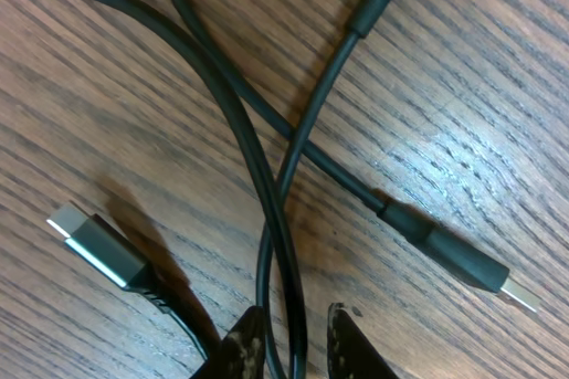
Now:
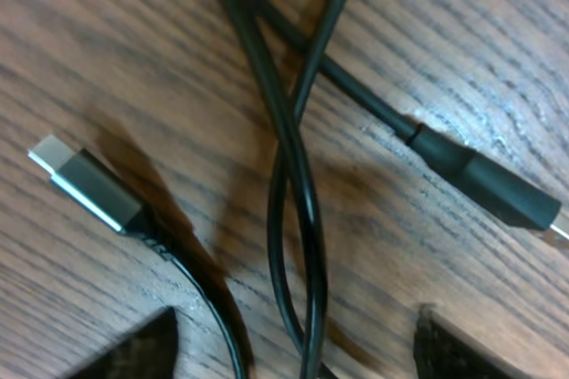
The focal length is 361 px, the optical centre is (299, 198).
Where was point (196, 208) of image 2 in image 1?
[192, 264]
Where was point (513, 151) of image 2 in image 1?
[470, 220]
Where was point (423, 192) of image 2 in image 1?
[394, 254]
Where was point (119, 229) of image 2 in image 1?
[124, 285]
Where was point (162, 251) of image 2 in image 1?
[161, 304]
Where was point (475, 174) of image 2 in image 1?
[436, 243]
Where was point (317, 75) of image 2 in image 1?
[301, 156]
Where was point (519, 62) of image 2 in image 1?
[471, 147]
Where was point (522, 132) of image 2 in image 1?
[477, 204]
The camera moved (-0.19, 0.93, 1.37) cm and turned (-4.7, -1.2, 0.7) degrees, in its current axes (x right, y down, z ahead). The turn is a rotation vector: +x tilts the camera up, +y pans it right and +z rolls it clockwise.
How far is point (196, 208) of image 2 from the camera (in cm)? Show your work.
Match in image 1: (192, 264)
Lens distortion: small
Without the rotation = (192, 264) rotated by (4.7, 1.2, -0.7) degrees = (202, 235)
Disparity in y = 235 − 208 = 27 px
Pixels from centre = 235 − 198 = 37 px
Depth = (focal length × move down − pixels from centre × move ahead) ÷ disparity = (361 × 0.93 − 37 × 1.37) ÷ 27 = (335.73 − 50.69) ÷ 27 = 285.04 ÷ 27 = 10.6 cm
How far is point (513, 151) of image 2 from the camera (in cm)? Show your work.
Match in image 1: (470, 220)
Lens distortion: small
Without the rotation = (470, 220) rotated by (4.7, 1.2, -0.7) degrees = (479, 188)
Disparity in y = 188 − 151 = 37 px
Pixels from centre = 188 − 198 = -10 px
Depth = (focal length × move down − pixels from centre × move ahead) ÷ disparity = (361 × 0.93 − (-10) × 1.37) ÷ 37 = (335.73 − (-13.7)) ÷ 37 = 349.43 ÷ 37 = 9.4 cm
